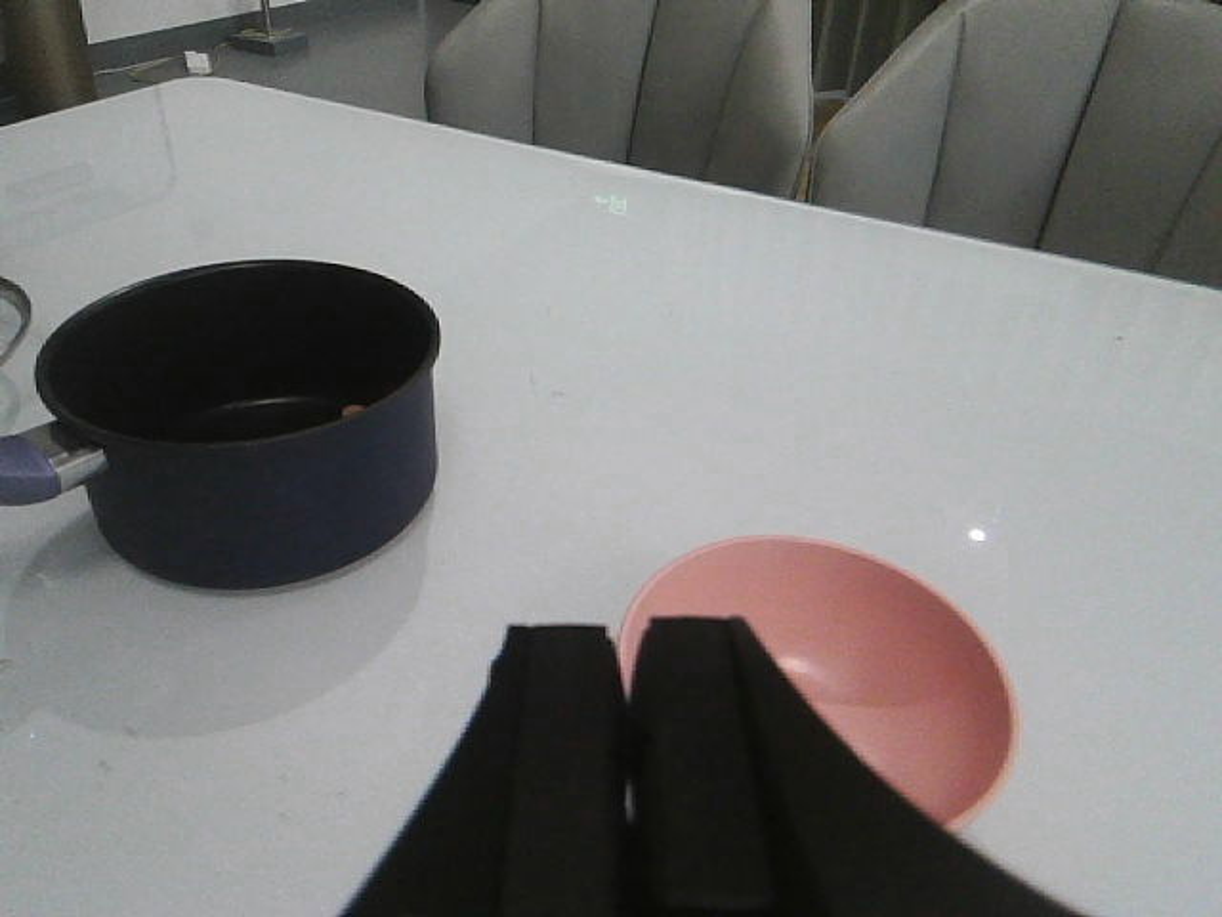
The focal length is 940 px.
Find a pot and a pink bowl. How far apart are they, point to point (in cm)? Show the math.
Pot: at (239, 405), depth ≈ 52.4 cm
Pink bowl: at (881, 654), depth ≈ 37.0 cm
Gap across the image ≈ 32.7 cm
Depth gap = 52.4 − 37.0 = 15.4 cm
Total distance = √(gap across the image² + depth gap²) = √(32.7² + 15.4²) = 36.1 cm
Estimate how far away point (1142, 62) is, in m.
0.956
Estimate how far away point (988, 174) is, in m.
1.029
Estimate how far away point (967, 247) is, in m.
0.793
